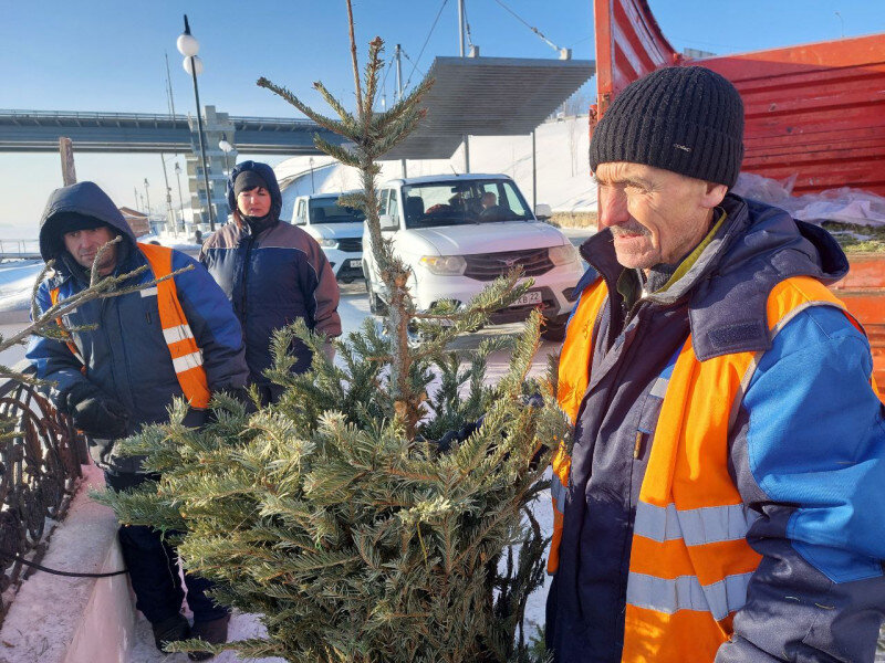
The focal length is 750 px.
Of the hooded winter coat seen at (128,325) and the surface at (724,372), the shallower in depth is the surface at (724,372).
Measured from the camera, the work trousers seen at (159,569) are 2.57 metres away.
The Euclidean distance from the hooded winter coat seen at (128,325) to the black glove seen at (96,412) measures 0.29 metres.
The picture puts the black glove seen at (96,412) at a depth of 2.35 metres.
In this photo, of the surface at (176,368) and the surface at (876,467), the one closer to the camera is the surface at (876,467).
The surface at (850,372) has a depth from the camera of 1.28 metres.
